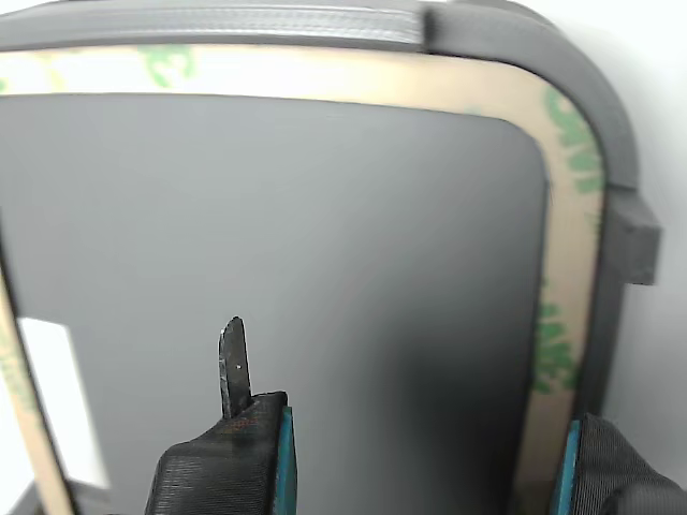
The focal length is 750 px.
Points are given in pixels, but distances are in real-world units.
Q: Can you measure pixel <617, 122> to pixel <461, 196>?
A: about 3.7 centimeters
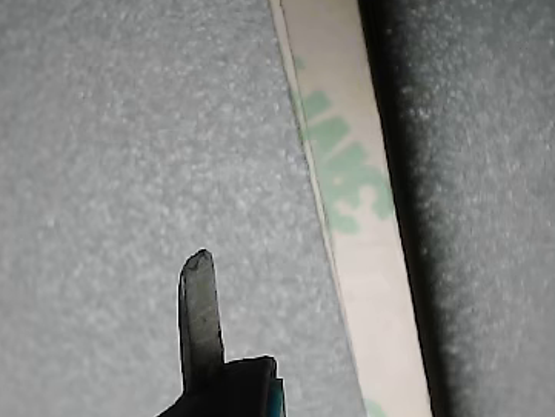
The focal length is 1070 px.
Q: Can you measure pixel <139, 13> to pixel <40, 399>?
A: about 8.8 centimeters
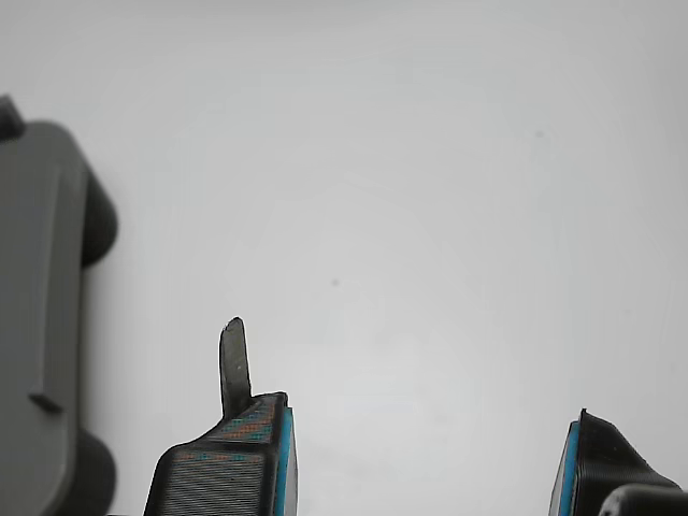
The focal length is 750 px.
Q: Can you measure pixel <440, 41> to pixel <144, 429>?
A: about 23.4 centimeters
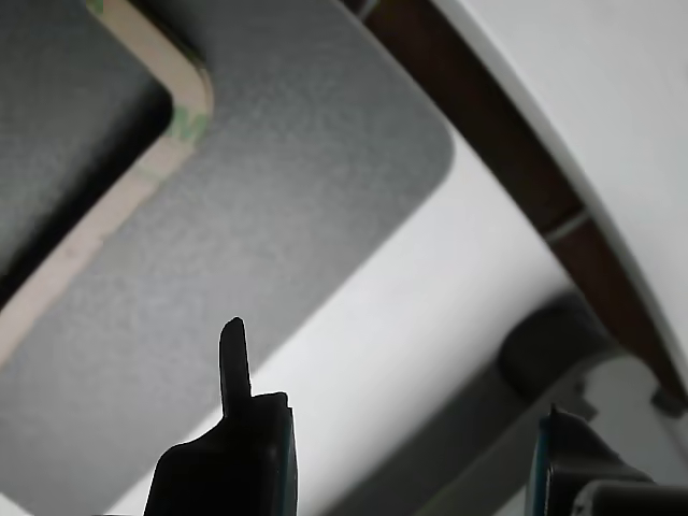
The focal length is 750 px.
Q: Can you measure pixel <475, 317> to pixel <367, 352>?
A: about 5.0 centimeters
